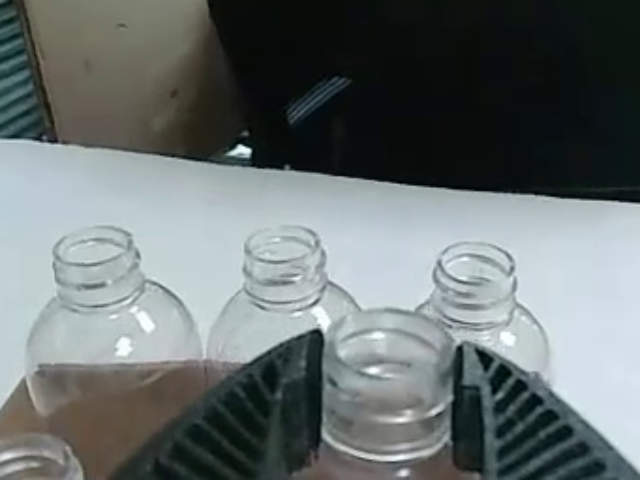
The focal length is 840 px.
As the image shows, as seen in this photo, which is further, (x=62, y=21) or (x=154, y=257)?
(x=62, y=21)

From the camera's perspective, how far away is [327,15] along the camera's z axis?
0.63m

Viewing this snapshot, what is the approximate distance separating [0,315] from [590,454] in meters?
0.38

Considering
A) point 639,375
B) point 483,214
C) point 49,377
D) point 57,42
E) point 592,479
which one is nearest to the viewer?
point 592,479

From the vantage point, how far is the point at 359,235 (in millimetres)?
479

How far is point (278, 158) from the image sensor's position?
2.444 ft

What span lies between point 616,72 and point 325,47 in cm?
21.8

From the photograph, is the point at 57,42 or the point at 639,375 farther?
the point at 57,42

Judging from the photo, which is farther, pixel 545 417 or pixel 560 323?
pixel 560 323

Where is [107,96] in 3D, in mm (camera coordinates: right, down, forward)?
(-353, -242, 1488)

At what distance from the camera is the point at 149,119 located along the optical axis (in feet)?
5.31

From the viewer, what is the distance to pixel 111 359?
0.22 metres

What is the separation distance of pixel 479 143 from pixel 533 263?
0.785ft

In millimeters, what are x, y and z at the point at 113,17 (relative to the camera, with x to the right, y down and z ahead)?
(-338, -369, 1464)

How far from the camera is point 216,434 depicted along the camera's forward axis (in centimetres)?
11.1

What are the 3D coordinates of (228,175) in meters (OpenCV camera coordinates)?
(-0.058, -0.042, 0.555)

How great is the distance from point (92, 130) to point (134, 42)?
183 millimetres

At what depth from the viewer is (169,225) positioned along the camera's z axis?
0.50m

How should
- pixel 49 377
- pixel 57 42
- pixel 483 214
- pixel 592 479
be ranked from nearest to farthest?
pixel 592 479
pixel 49 377
pixel 483 214
pixel 57 42

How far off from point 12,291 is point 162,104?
1.24 meters

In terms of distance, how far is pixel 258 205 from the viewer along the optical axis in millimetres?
519

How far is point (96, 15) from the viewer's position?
55.91 inches

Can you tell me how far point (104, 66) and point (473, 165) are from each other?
3.088ft
